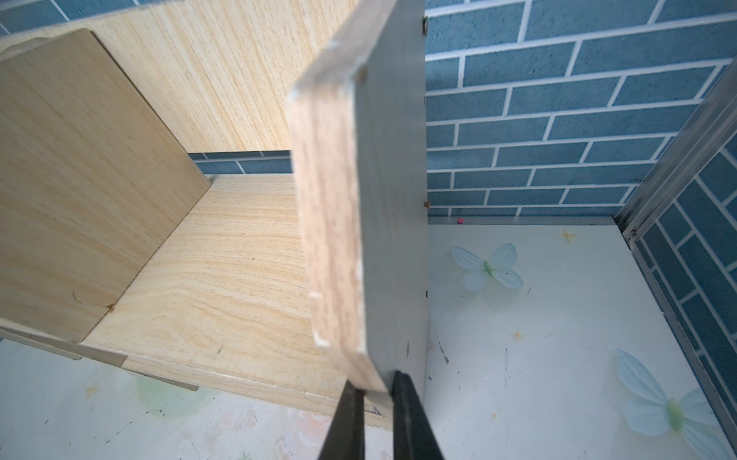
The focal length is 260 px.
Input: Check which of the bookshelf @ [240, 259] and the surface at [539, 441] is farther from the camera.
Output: the surface at [539, 441]
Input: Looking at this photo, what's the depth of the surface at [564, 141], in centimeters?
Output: 38.1 cm
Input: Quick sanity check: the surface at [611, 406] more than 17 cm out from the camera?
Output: yes
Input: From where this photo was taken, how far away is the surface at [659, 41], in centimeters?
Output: 28.4 cm
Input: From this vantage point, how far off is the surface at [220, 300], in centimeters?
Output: 16.6 cm
